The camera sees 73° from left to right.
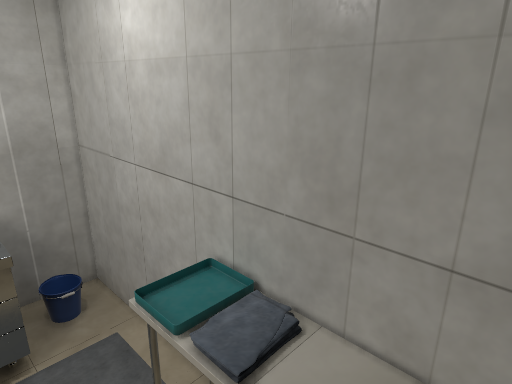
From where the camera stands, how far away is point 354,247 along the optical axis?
117.2 centimetres

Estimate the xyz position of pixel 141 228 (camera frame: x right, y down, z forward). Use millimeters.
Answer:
(-753, 240, 2284)

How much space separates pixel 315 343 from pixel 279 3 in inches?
46.99

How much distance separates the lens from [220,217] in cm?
165.8

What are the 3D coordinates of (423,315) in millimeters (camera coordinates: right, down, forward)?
(508, 374, 1053)

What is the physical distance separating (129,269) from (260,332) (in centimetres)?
165.1

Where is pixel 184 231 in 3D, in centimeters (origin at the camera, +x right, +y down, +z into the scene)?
(-39.4, 21.8, 191.5)

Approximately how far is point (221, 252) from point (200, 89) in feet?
2.553

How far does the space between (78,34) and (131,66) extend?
2.366 ft

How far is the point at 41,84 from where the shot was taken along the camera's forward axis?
2.493m

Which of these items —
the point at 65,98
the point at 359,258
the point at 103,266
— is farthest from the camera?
the point at 103,266

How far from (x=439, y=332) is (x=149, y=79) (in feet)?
5.576

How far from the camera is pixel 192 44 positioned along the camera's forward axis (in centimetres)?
153.1

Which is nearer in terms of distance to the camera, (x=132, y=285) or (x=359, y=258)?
(x=359, y=258)

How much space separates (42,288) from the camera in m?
2.553

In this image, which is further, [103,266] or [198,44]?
[103,266]

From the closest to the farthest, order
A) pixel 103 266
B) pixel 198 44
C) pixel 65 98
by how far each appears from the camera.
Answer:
pixel 198 44, pixel 65 98, pixel 103 266

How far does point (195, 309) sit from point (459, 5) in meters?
1.325

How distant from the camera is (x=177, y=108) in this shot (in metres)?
1.713

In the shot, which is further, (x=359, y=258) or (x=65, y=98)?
(x=65, y=98)

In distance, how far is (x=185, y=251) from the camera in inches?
76.90

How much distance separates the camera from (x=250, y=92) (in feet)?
4.433

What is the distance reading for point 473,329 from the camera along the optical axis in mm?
960
